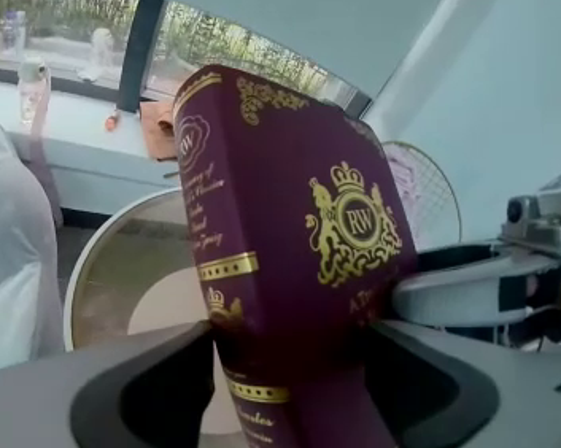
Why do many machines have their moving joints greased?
Grease reduces friction and wear, so the parts move smoothly and last longer.
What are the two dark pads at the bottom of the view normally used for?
Gripping and holding objects
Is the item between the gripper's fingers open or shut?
Shut
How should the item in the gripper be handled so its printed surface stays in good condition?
Grip it gently but firmly by its sides, and avoid scraping or crushing the printed surface.
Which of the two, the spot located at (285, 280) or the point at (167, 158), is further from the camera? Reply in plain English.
Given the spot located at (285, 280) and the point at (167, 158), the farther one from the lens is the point at (167, 158).
